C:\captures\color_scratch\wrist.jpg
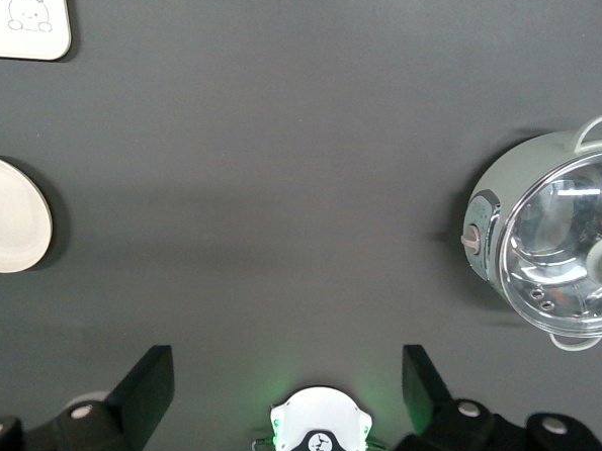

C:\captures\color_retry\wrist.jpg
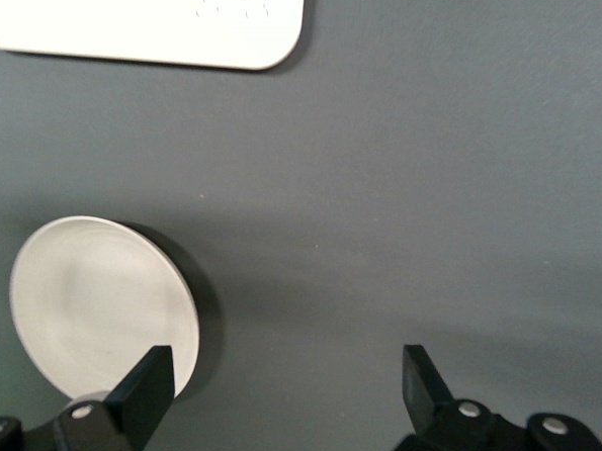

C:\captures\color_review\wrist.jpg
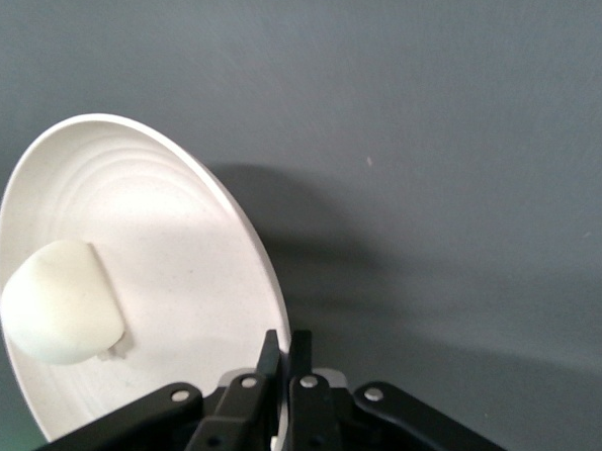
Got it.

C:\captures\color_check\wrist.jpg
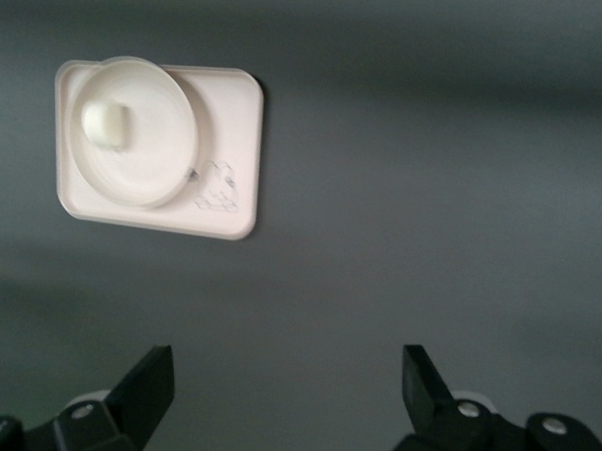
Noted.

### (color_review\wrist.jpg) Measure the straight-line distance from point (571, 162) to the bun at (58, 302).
265 millimetres.

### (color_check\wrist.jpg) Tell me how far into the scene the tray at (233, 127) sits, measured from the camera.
522 millimetres.

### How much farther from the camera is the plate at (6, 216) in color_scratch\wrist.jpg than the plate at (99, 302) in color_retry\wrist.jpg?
249 millimetres.

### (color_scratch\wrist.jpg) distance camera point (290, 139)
564 millimetres.

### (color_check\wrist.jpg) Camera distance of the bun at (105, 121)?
516 millimetres.

